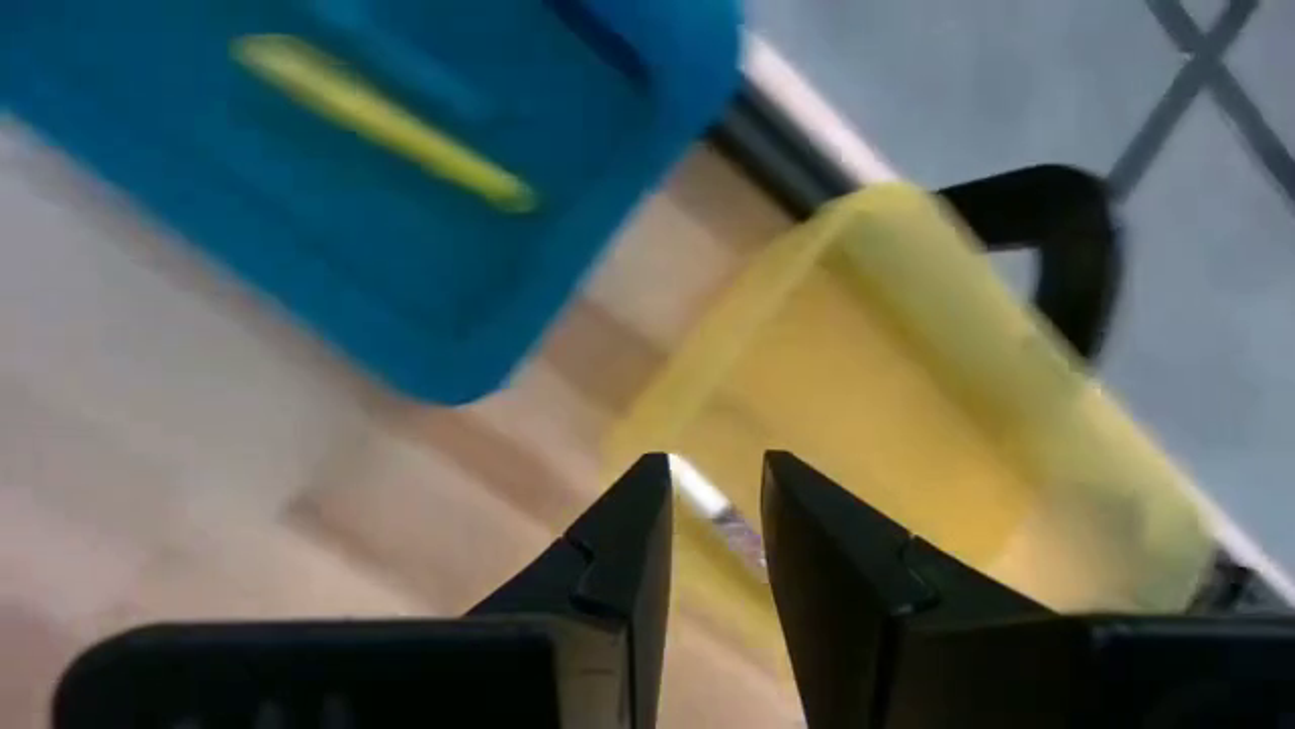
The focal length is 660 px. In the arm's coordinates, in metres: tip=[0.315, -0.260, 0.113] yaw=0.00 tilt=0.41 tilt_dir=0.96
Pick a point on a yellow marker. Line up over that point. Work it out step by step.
Yellow marker: pixel (280, 57)
Going straight down, the gripper lands at: (598, 409)
Offset right in the picture ~ -0.096 m
Offset up in the picture ~ 0.104 m
Picture right, in the arm's axes = (cos(yaw), sin(yaw)) = (cos(0.00), sin(0.00)) = (1.000, 0.000)
Picture up, in the arm's axes = (-sin(yaw), cos(yaw)) = (0.000, 1.000)
Move = offset right * picture right + offset up * picture up = -0.096 * (1.000, 0.000) + 0.104 * (0.000, 1.000) = (-0.096, 0.104) m
Target = tip + move = (0.315, -0.260) + (-0.096, 0.104) = (0.219, -0.156) m
Distance to move = sqrt((-0.096)**2 + 0.104**2) = 0.142 m
Already lined up (within 0.02 m)? 0.142 >= 0.02, so no
